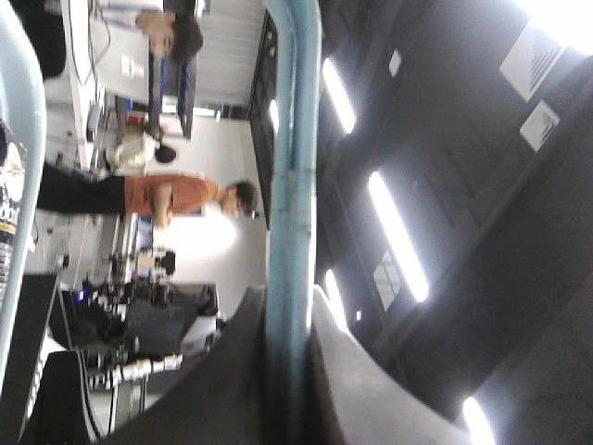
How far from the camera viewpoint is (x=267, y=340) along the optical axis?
0.086 m

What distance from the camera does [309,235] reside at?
0.305ft

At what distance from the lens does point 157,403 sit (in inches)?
2.63

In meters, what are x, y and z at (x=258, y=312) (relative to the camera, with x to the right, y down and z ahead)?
(-0.006, 0.023, 0.097)

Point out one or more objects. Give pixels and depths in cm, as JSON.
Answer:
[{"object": "handle", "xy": [294, 139], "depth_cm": 9.5}]

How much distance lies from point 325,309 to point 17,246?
8.62 inches

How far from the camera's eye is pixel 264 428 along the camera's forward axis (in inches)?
3.11

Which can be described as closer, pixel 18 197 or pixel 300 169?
pixel 300 169

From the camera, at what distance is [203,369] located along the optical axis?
3.02 inches

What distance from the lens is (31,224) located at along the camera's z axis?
0.247 metres

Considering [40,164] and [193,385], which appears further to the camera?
[40,164]

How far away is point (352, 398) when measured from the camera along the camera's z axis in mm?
69

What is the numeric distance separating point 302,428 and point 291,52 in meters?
0.072

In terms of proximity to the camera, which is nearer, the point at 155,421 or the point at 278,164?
the point at 155,421

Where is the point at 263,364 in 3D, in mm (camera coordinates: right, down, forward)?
(-4, 28, 81)

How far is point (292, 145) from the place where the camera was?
0.095 m

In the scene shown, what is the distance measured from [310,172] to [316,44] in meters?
0.026
